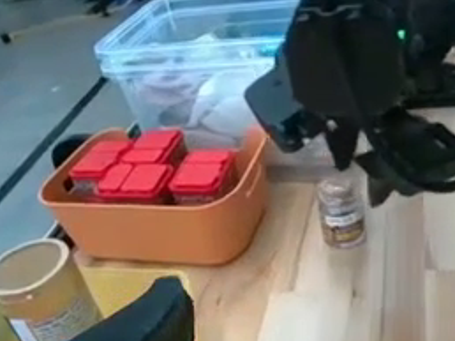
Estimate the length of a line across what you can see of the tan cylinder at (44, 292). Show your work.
Physical size: about 5.5 cm
Opposite edges: (7, 317), (77, 271)
Apparent size = sqrt((77 - 7)^2 + (317 - 271)^2) = 84 px
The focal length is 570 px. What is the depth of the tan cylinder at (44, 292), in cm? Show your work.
Depth = focal length * physical size / apparent size = 570 * 5.5 / 84 = 37.3 cm
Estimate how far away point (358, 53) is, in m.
0.285
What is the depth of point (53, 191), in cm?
56.7
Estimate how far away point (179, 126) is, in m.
0.637
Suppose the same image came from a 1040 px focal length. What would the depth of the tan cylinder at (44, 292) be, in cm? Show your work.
Depth = focal length * physical size / apparent size = 1040 * 5.5 / 84 = 68.1 cm
